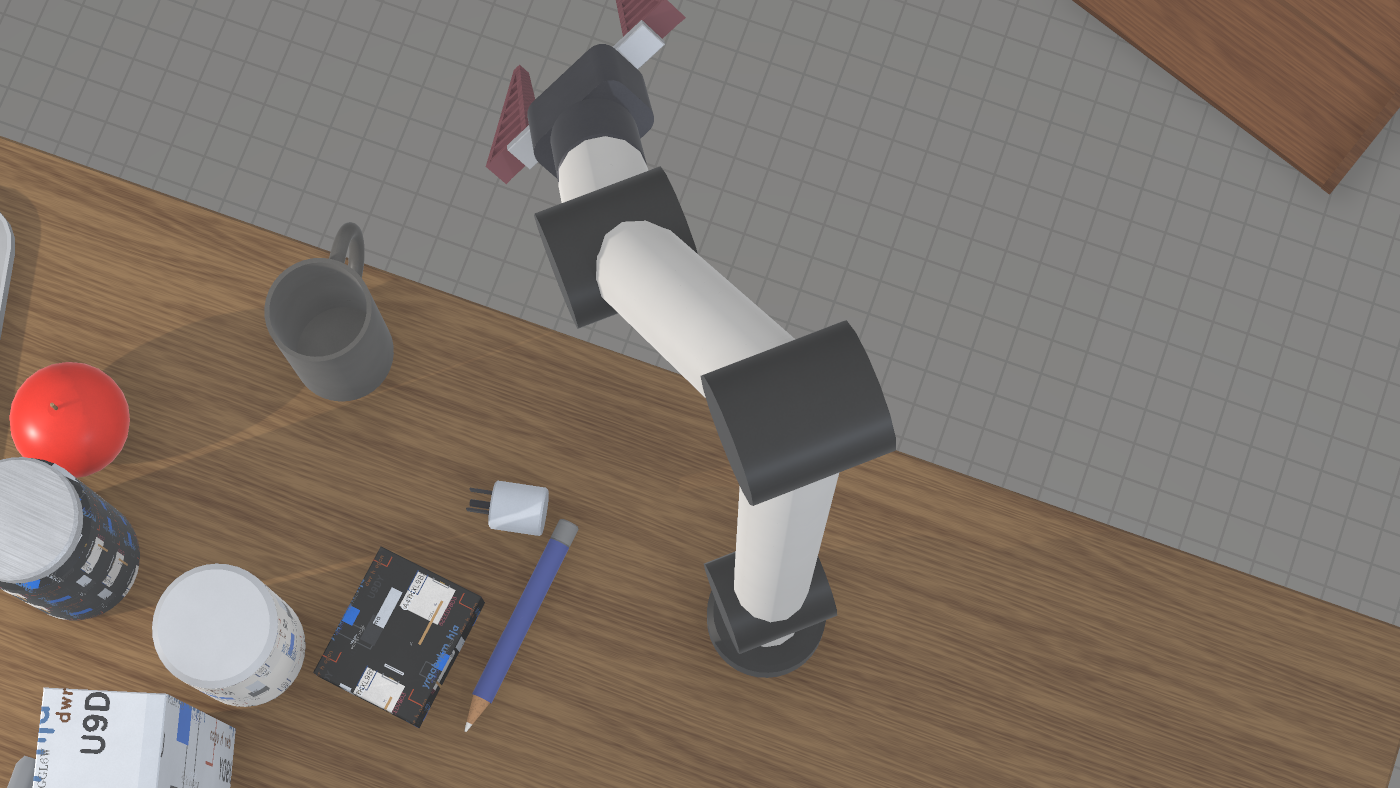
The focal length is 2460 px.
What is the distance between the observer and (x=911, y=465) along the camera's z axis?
62.05 inches

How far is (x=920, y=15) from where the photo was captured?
250.8 cm

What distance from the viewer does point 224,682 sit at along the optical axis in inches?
56.59

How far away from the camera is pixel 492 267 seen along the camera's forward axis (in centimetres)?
244.9

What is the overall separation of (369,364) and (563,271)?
0.47 metres

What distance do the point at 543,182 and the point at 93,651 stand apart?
1017 millimetres

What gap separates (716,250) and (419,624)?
3.244ft

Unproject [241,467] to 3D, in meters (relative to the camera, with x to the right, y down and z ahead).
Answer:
(-0.294, 0.047, 1.577)

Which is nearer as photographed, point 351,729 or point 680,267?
point 680,267

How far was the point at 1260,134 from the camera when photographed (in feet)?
8.09

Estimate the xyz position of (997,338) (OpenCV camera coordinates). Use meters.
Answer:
(0.294, -0.055, 2.430)

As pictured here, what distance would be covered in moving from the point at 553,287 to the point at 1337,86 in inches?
32.06

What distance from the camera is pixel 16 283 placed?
5.269ft

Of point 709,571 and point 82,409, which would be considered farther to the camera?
point 82,409

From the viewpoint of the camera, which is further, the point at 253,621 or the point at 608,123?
the point at 253,621

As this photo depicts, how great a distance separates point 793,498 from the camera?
1.04m

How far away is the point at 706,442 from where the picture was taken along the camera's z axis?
5.183 ft
